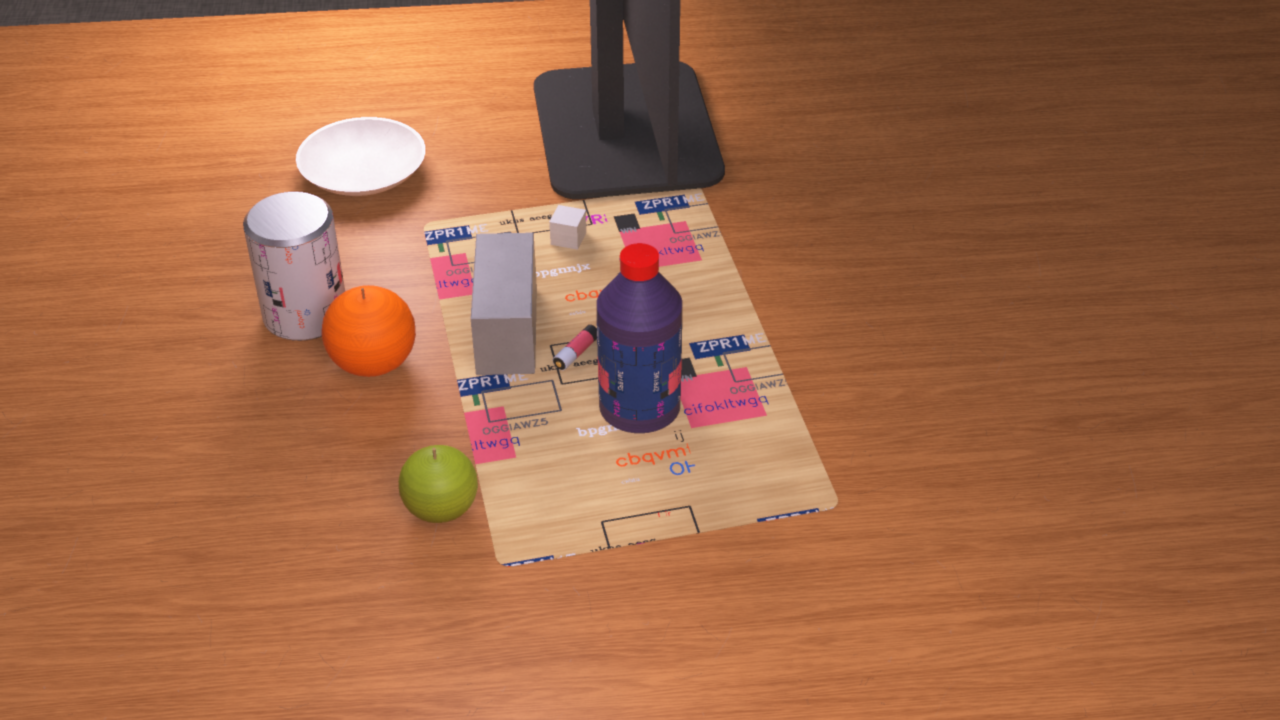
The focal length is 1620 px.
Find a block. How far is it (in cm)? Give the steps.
Pixel: (504, 304)
Endpoints: (471, 304), (536, 304)
Size in pixels = 536 - 471 = 65 px
Real size ≈ 5.3 cm
Distance = focal length × real size / size in pixels = 1620 × 5.3 / 65 = 132.1 cm
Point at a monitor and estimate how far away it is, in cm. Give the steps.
Pixel: (617, 131)
Endpoints: (538, 113), (698, 85)
Size in pixels = √((698 - 538)² + (113 - 85)²) = 162 px
Real size ≈ 17.0 cm
Distance = focal length × real size / size in pixels = 1620 × 17.0 / 162 = 170.0 cm
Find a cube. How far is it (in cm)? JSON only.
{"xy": [568, 227], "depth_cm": 147.3}
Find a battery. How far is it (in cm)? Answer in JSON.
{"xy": [575, 347], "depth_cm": 136.8}
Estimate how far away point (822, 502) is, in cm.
125.4
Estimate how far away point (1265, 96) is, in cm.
167.5
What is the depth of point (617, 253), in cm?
148.3
